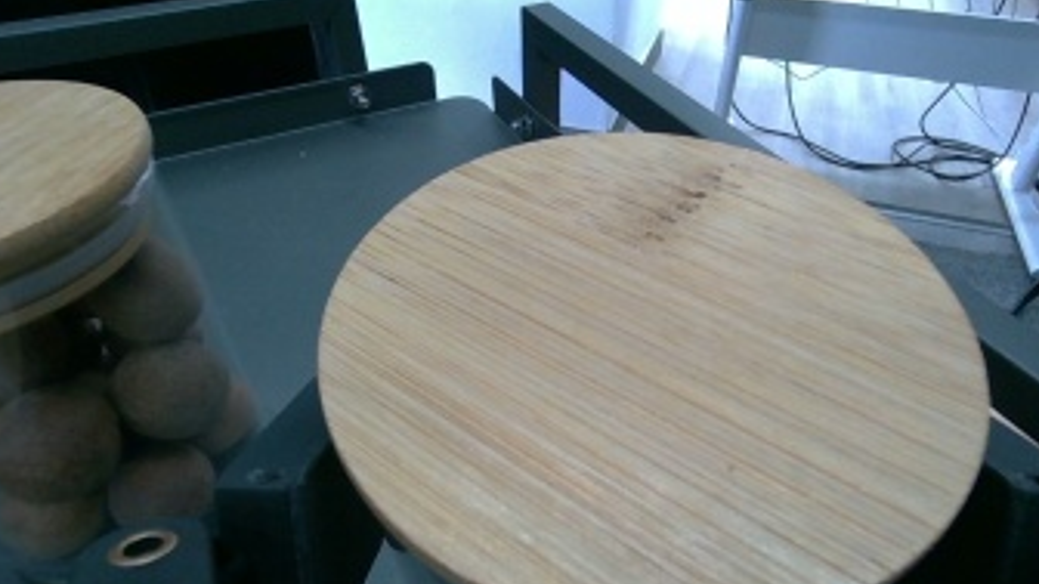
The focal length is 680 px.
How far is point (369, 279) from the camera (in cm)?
6.2
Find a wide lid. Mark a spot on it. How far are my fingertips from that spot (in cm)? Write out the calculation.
Where the fingertips would meet: pixel (609, 403), depth ≈ 11.2 cm
Wide lid: pixel (650, 375), depth ≈ 5.6 cm
Ahead = object depth - fingertip depth = 5.6 - 11.2 = -5.6 cm
Right of the fingertips ≈ -0.1 cm
Down from the fingertips ≈ -0.6 cm
Distance = sqrt(ahead^2 + right^2 + down^2) = sqrt((-5.6)^2 + (-0.1)^2 + (-0.6)^2) = 5.6 cm
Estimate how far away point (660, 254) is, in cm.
6.6
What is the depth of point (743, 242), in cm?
6.7
